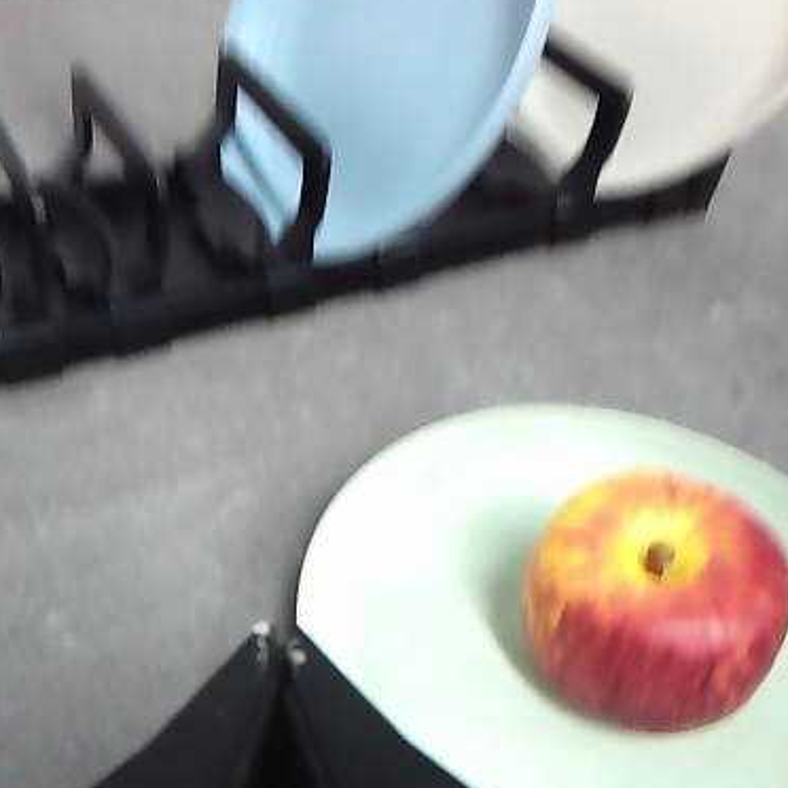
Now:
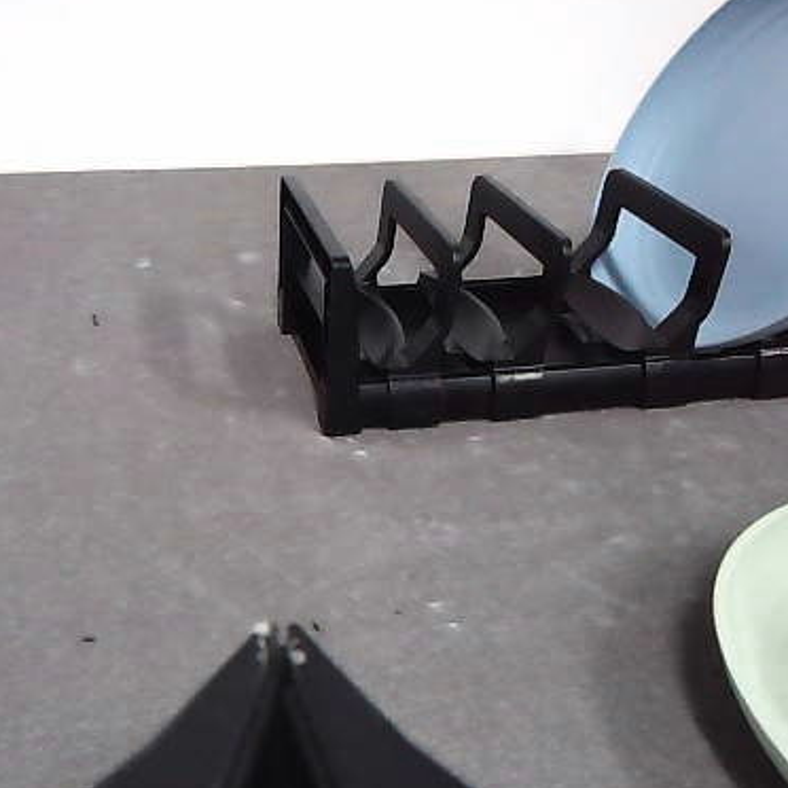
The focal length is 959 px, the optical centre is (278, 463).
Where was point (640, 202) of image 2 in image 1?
[253, 89]
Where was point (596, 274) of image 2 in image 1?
[226, 154]
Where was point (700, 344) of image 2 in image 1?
[318, 254]
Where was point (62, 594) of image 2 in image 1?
out of view
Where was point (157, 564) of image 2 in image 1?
out of view
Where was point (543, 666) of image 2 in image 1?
[154, 672]
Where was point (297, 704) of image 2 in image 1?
on the gripper
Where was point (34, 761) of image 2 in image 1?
out of view
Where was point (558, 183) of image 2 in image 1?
[203, 1]
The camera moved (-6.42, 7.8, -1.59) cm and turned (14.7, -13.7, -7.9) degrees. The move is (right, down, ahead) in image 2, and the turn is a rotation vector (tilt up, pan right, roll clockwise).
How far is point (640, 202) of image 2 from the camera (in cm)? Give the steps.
Same point in image 1: (253, 89)
Lens distortion: small
With the camera's turn undone = (253, 89) rotated by (-14.7, 13.7, 7.9) degrees = (514, 362)
Disparity in y = 362 − 202 = 160 px
Pixels from centre = 362 − 463 = -101 px
Depth = (focal length × move down − pixels from centre × move ahead) ÷ disparity = (959 × 7.8 − (-101) × (-1.59)) ÷ 160 = (7480.2 − 160.59) ÷ 160 = 7319.61 ÷ 160 = 45.7 cm
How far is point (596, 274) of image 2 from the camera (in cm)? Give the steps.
Same point in image 1: (226, 154)
Lens distortion: small
With the camera's turn undone = (226, 154) rotated by (-14.7, 13.7, 7.9) degrees = (480, 419)
Disparity in y = 419 − 274 = 145 px
Pixels from centre = 419 − 463 = -44 px
Depth = (focal length × move down − pixels from centre × move ahead) ÷ disparity = (959 × 7.8 − (-44) × (-1.59)) ÷ 145 = (7480.2 − 69.96) ÷ 145 = 7410.24 ÷ 145 = 51.1 cm
